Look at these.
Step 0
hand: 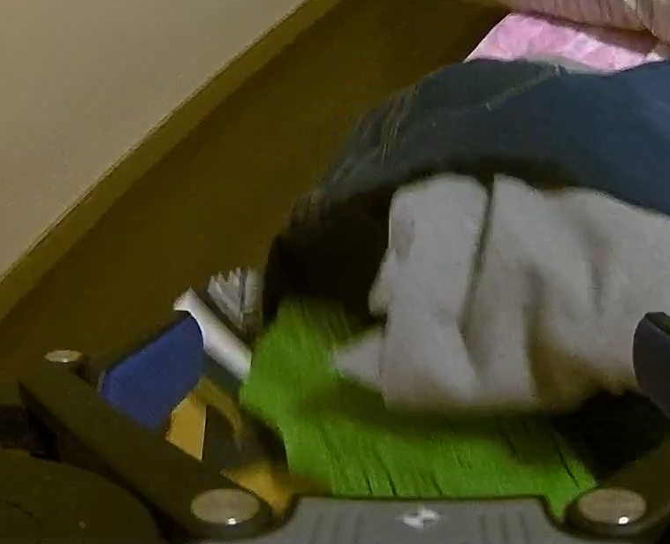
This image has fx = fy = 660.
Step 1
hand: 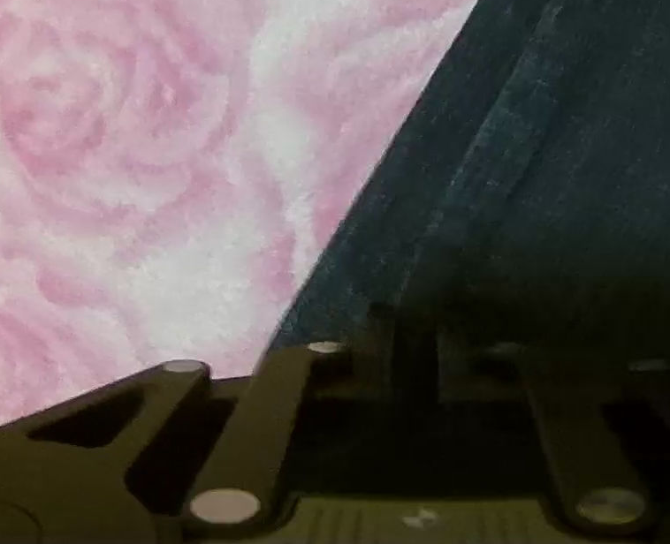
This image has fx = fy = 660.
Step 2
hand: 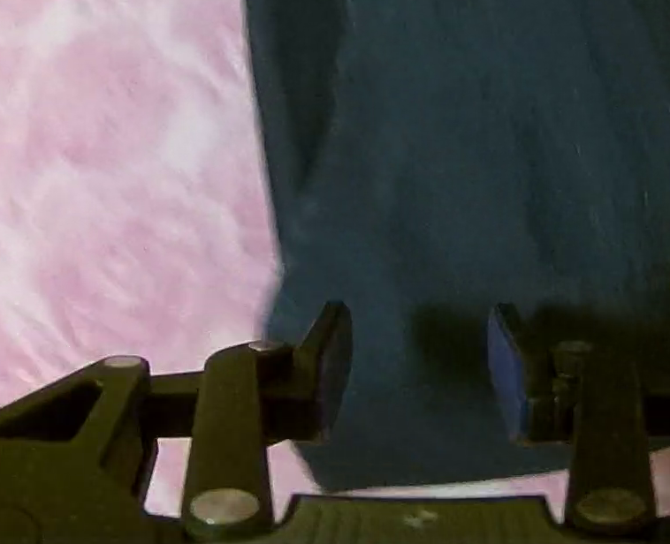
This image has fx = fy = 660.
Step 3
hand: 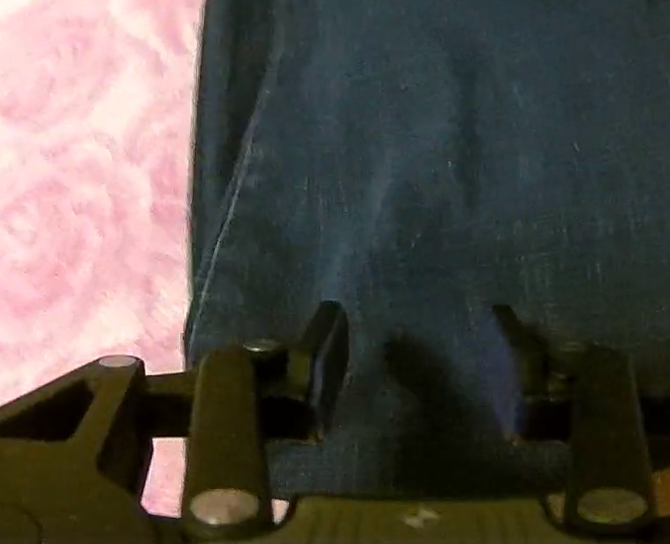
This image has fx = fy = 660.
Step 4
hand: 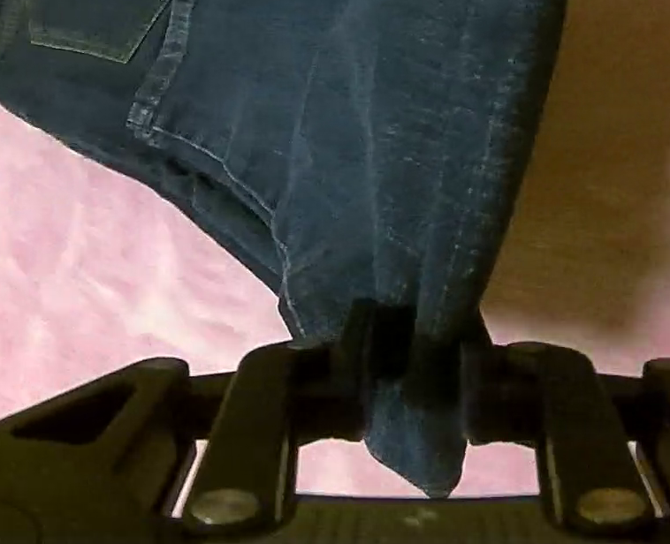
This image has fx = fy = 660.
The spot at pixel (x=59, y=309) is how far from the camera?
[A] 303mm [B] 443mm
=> [B]
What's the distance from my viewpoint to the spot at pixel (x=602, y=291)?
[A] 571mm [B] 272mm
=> [B]
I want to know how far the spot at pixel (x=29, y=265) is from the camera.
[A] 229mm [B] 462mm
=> [B]
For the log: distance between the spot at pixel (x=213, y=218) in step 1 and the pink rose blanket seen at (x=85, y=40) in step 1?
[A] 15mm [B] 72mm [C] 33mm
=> [B]
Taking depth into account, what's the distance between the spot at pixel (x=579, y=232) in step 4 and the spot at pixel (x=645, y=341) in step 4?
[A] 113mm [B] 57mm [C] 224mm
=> [B]
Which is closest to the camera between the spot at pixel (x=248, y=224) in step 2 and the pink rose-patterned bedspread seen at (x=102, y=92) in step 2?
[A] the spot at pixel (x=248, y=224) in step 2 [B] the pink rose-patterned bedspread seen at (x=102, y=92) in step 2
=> [A]
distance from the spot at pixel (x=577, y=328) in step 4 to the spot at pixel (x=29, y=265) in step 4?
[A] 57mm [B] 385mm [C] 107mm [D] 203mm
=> [B]
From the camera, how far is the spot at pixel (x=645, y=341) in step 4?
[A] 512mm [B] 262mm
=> [B]
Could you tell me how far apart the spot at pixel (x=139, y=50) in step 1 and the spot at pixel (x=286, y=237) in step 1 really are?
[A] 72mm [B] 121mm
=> [A]
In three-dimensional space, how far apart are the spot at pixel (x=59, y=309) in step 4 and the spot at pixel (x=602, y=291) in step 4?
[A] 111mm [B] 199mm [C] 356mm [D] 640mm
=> [C]
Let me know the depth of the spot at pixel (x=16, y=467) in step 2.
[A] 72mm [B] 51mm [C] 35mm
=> [A]
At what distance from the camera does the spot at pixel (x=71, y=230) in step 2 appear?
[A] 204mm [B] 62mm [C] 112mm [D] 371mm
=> [D]
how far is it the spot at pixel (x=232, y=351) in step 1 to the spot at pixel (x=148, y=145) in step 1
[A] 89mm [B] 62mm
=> [B]
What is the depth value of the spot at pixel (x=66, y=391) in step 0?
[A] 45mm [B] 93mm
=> [B]
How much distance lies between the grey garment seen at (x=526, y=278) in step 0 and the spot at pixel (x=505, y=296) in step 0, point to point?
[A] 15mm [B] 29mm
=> [A]
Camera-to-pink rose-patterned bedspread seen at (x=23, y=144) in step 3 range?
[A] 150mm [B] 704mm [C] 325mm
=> [C]
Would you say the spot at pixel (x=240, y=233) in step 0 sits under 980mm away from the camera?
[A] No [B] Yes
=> [A]
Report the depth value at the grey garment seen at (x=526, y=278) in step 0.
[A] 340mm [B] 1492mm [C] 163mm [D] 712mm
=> [A]
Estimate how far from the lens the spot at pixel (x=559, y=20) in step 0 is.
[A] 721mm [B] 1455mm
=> [A]
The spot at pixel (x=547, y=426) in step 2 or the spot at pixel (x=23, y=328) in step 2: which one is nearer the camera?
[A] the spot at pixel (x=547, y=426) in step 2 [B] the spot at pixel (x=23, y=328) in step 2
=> [A]
